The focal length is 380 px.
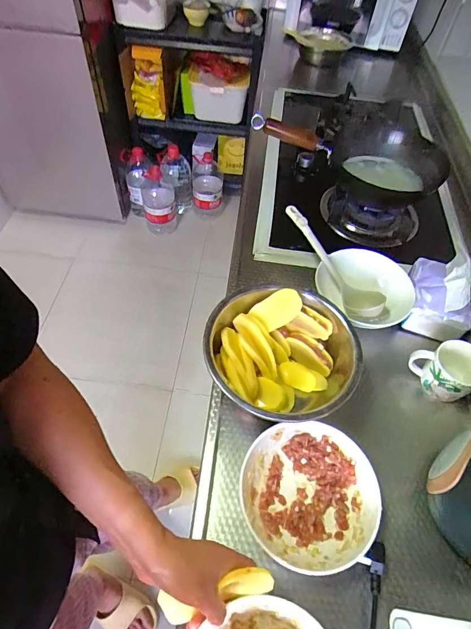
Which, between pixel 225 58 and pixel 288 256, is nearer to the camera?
pixel 288 256

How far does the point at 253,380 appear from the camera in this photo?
0.581 meters

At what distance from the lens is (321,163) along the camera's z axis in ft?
2.770

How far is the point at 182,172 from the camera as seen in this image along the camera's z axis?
71.81 inches

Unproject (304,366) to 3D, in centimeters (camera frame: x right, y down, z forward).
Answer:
(11.6, 8.6, 63.8)

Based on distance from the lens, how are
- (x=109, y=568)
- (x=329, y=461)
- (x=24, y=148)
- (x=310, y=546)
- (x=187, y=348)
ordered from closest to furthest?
(x=310, y=546) → (x=329, y=461) → (x=109, y=568) → (x=187, y=348) → (x=24, y=148)

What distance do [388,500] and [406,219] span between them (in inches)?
21.83

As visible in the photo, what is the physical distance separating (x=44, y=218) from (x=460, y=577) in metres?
2.035

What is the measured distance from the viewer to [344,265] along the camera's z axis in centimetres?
75.7

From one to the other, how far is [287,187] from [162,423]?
0.872 metres

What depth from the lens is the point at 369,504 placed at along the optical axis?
1.645 feet

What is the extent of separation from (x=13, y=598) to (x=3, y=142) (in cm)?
187.2

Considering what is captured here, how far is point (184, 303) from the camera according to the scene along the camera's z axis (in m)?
1.735

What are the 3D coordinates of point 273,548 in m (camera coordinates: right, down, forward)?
(0.046, 0.282, 0.461)

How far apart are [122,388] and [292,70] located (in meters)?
1.359

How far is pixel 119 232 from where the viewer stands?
189.5 cm

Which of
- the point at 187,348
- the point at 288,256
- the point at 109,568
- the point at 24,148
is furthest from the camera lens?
the point at 24,148

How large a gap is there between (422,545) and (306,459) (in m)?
0.186

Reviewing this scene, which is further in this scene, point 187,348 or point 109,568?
point 187,348

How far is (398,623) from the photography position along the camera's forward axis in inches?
16.98

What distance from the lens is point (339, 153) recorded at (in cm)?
88.2

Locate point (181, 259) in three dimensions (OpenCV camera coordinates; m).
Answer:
(-0.262, -0.267, 1.853)

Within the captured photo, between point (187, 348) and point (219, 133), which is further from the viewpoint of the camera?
point (219, 133)
